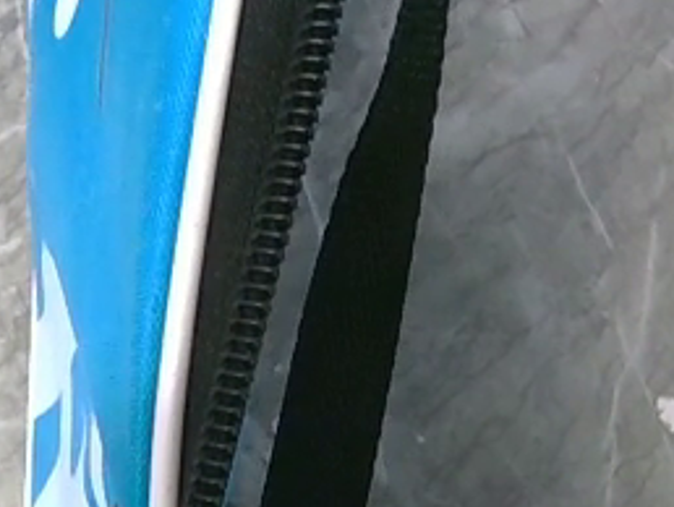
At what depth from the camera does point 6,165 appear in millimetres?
311

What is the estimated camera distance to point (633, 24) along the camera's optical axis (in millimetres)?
329

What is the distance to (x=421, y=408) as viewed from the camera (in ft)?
0.94

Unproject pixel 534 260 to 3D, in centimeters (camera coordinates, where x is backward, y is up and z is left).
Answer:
(-30.2, -0.3, -5.6)

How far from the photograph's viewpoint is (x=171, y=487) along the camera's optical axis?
0.357 feet

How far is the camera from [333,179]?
31.2 centimetres

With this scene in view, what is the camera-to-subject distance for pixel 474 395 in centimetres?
28.8

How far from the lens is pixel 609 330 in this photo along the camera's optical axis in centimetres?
29.5

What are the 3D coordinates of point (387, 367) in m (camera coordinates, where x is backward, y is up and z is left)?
(-0.291, -0.033, -0.014)

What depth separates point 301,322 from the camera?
0.29m

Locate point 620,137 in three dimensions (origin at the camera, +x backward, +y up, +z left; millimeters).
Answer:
(-316, 33, -82)

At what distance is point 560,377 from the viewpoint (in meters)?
0.29
